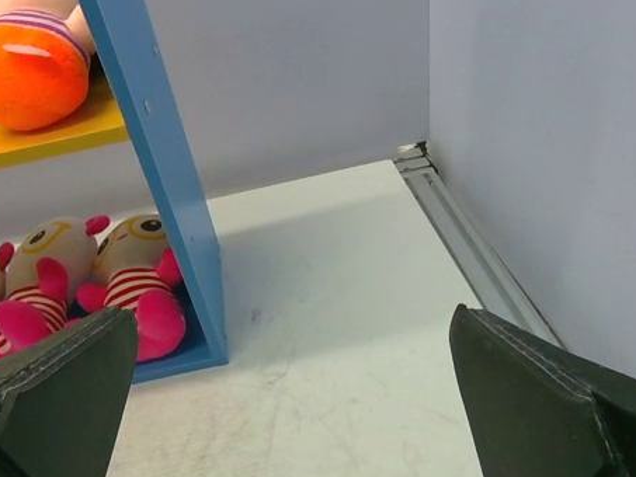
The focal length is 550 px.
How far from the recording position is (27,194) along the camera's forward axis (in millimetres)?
776

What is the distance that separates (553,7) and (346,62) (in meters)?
0.33

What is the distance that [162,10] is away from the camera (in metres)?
0.67

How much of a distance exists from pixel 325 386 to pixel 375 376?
0.05 meters

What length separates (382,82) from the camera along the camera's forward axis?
0.78 m

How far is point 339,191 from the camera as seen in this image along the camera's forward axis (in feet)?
2.52

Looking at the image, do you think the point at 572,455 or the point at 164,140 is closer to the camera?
the point at 572,455

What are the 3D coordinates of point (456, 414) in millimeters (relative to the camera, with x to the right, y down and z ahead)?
(121, 154, 485)

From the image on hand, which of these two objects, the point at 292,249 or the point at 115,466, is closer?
the point at 115,466

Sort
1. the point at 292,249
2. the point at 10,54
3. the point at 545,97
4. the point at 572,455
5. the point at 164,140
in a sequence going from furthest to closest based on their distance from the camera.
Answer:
the point at 292,249 → the point at 545,97 → the point at 164,140 → the point at 10,54 → the point at 572,455

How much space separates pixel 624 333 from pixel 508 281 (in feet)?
0.55

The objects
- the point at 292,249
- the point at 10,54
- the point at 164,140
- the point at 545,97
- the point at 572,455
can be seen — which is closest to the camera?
the point at 572,455

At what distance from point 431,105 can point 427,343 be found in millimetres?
398

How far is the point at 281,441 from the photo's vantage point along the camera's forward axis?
485 mm

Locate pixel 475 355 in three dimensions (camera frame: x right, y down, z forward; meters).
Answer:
(0.038, 0.028, 0.134)

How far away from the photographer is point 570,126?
0.48m

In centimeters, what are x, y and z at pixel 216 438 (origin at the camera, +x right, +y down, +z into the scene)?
(-9.1, 18.1, 49.4)

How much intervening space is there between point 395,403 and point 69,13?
41.9 centimetres

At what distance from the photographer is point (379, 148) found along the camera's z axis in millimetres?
848

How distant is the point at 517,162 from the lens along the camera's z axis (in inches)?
23.16

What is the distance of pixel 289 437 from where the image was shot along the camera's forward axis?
19.19 inches

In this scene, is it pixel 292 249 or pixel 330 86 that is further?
pixel 330 86
